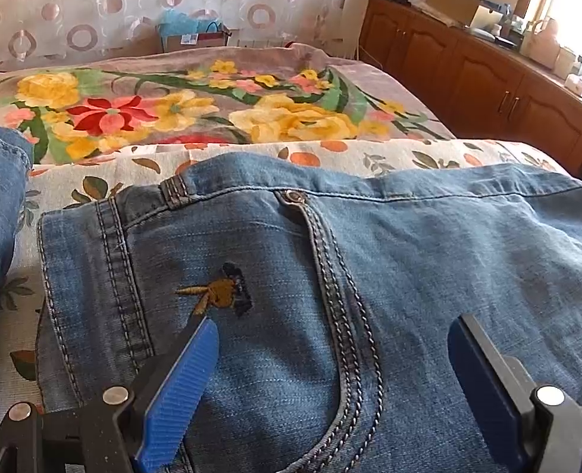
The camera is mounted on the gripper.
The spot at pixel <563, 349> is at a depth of 12.6 cm.
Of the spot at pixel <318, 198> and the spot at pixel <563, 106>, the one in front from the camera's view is the spot at pixel <318, 198>.
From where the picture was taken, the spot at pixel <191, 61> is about 101.4 cm away.
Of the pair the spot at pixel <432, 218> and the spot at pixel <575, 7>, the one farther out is the spot at pixel <575, 7>.
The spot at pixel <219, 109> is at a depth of 83.3 cm.
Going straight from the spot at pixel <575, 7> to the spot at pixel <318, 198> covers 193.9 cm.
